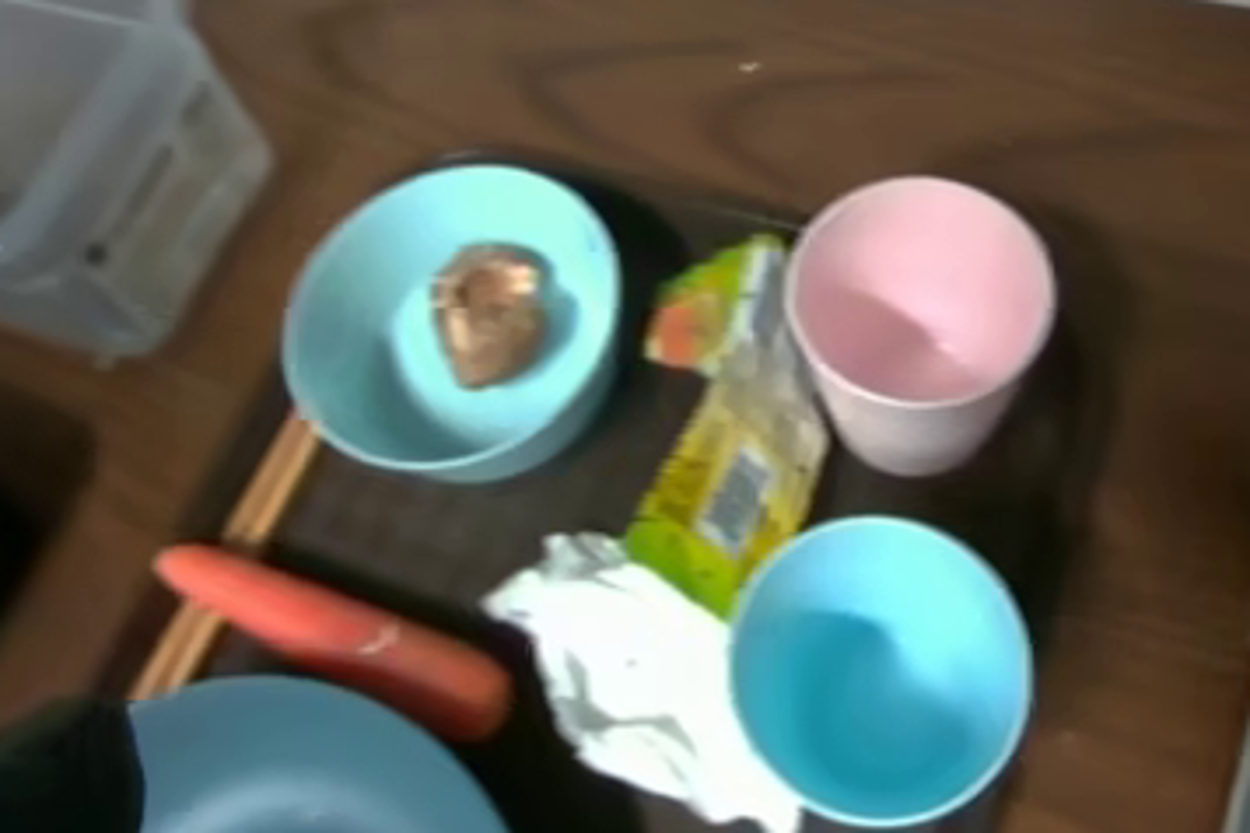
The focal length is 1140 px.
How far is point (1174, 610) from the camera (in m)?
0.364
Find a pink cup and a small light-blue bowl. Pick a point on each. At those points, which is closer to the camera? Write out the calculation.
Pink cup: pixel (919, 285), depth ≈ 36.8 cm
Small light-blue bowl: pixel (383, 400), depth ≈ 41.3 cm
Comparison: 36.8 < 41.3
Answer: pink cup
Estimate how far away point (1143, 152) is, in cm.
44.1
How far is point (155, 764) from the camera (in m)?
0.092
